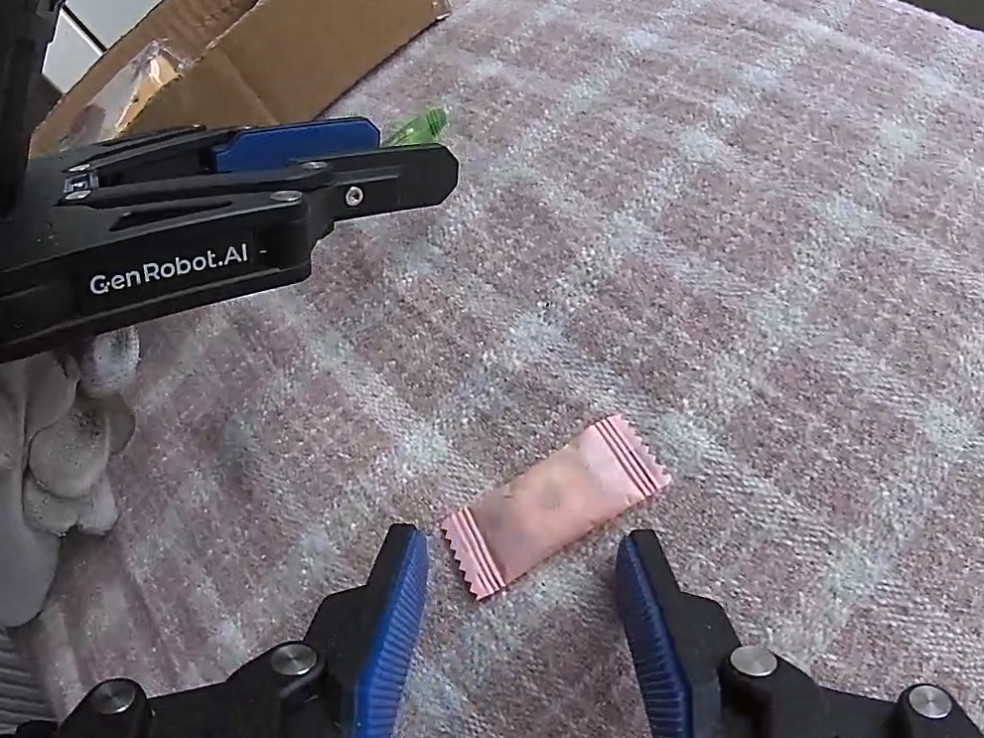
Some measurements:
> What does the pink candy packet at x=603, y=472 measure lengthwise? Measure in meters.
0.05 m
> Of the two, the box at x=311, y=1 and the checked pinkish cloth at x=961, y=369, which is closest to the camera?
the checked pinkish cloth
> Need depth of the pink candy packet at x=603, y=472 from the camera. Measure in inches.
5 in
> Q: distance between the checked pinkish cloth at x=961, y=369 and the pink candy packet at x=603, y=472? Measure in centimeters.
9 cm
